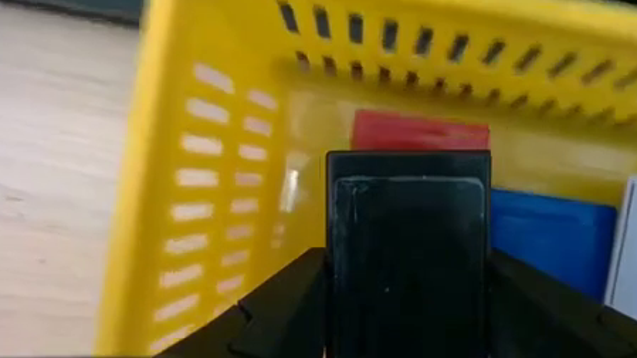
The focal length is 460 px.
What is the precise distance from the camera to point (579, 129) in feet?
0.40

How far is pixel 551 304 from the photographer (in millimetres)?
72

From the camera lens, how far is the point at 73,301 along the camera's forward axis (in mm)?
147

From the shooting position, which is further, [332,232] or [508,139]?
[508,139]

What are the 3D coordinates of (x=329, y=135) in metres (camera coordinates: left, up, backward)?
(-0.004, 0.012, -0.132)

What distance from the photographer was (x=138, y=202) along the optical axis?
0.266 ft

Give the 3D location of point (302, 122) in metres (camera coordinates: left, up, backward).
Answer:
(0.004, 0.016, -0.133)

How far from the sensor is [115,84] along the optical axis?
5.67 inches

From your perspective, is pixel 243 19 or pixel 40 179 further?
pixel 40 179

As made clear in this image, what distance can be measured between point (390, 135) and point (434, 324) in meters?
0.04

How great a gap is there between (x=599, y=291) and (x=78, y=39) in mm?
164

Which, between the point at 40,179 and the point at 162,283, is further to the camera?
the point at 40,179

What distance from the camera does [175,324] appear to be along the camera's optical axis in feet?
0.33

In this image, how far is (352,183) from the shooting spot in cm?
9.6

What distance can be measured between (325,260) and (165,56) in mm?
50

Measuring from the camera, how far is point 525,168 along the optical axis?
125mm

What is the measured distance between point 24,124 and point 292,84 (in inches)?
3.35

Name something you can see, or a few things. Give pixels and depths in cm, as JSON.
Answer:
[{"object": "black rectangular block", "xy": [410, 290], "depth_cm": 9.3}, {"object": "red block", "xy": [419, 131], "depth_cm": 11.0}, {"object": "blue block", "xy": [552, 233], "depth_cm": 11.3}]
